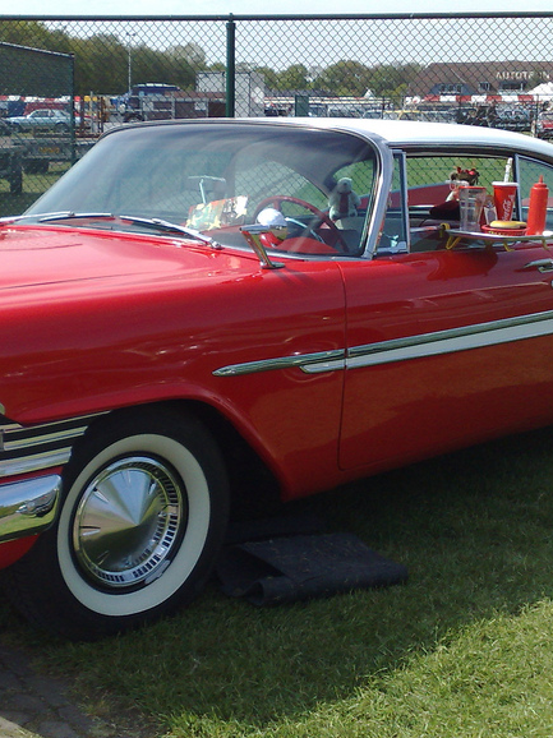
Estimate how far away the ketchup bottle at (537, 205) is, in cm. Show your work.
Opposite edges: (542, 175), (536, 235)
Real size: about 21.3 cm
Apparent size = sqrt((542 - 536)^2 + (235 - 175)^2) = 60 px
Focal length: about 1080 px
Depth = focal length * real size / apparent size = 1080 * 21.3 / 60 = 383.4 cm
